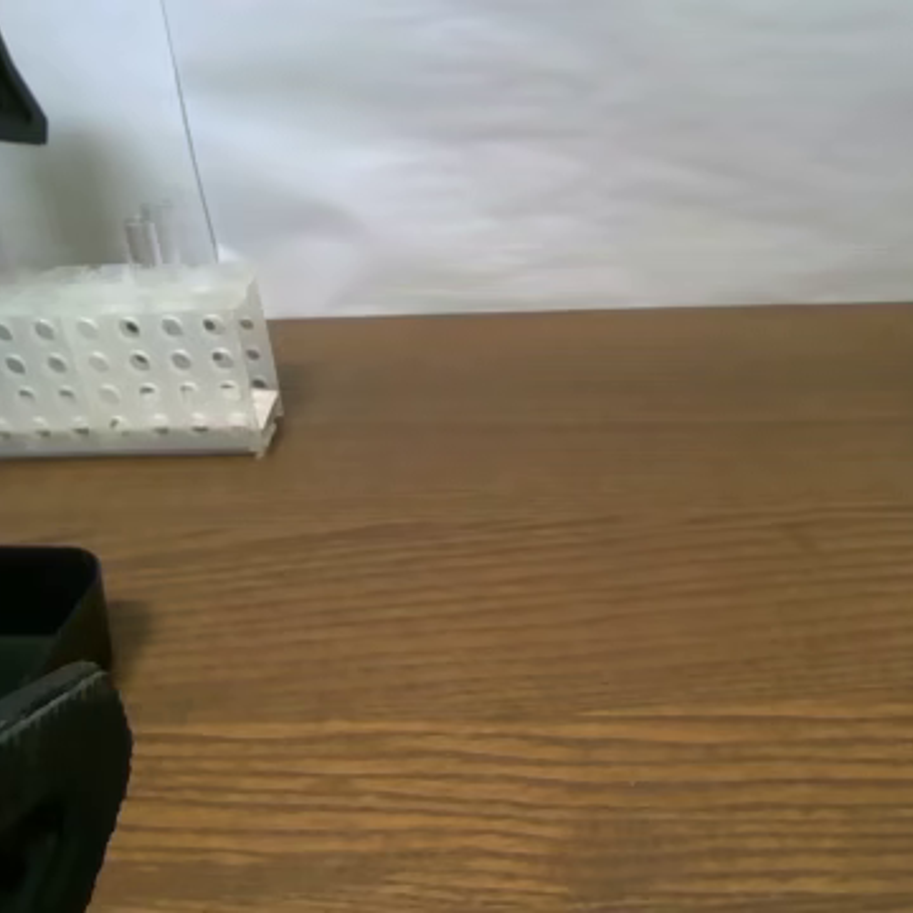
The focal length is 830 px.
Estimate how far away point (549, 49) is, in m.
0.530
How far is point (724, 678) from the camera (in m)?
0.319
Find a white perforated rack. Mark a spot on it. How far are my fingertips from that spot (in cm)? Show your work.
Where the fingertips would meet: at (531, 710), depth ≈ 9.8 cm
White perforated rack: at (79, 358), depth ≈ 43.4 cm
Forward = object depth - fingertip depth = 43.4 - 9.8 = 33.6 cm
Right of the fingertips ≈ -23.7 cm
Down from the fingertips ≈ -8.5 cm
Distance = sqrt(forward^2 + right^2 + down^2) = sqrt(33.6^2 + (-23.7)^2 + (-8.5)^2) = 42.0 cm
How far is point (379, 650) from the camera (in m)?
0.336
